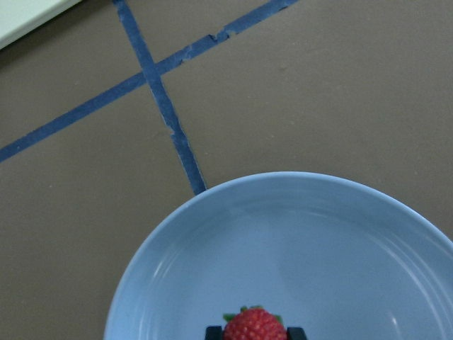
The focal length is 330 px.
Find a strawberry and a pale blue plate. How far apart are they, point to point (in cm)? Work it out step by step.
Strawberry: at (253, 324), depth ≈ 13.9 cm
Pale blue plate: at (316, 248), depth ≈ 18.2 cm
Gap across the image ≈ 4.4 cm
Depth gap = 18.2 - 13.9 = 4.3 cm
Distance = √(gap across the image² + depth gap²) = √(4.4² + 4.3²) = 6.2 cm
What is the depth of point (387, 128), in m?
0.188
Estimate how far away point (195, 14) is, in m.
0.223
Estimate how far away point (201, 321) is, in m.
0.190
